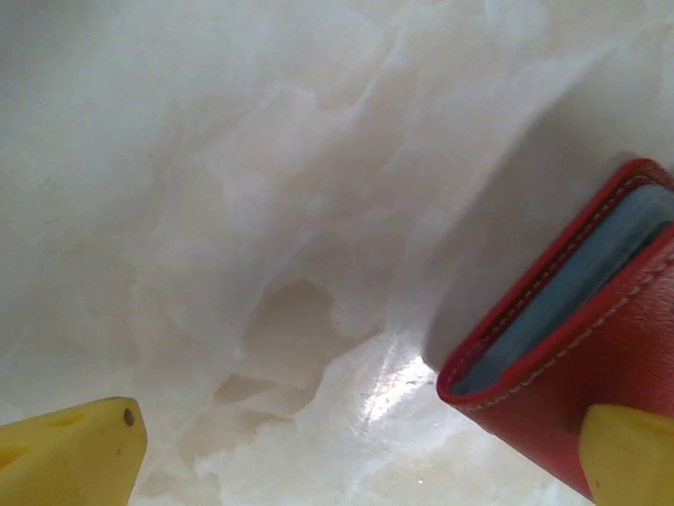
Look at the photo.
[request] In this camera frame, is the card holder @ (619, 313) above or below where the gripper is pointing, i.e. should it move up or down? Reply in plain English.
[reply] To point straight at the card holder @ (619, 313), the robot's hand shifts in its camera picture up.
[request] Determine the left-right offset of the card holder @ (619, 313) from the fingertips. [centimeters] Reply in plain English.
[reply] With respect to the gripper tips, the lateral displacement of the card holder @ (619, 313) is 4.8 cm to the right.
